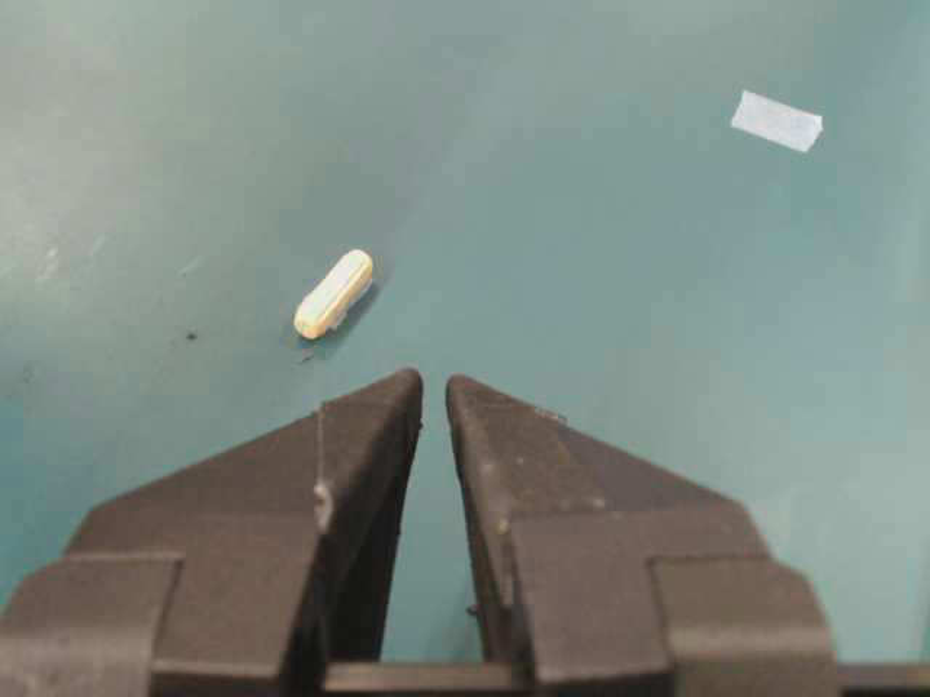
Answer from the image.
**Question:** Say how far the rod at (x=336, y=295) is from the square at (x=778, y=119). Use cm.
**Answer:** roughly 15.9 cm

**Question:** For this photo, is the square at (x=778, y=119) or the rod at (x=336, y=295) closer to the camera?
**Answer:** the rod

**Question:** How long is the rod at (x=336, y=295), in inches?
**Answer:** roughly 1.1 in

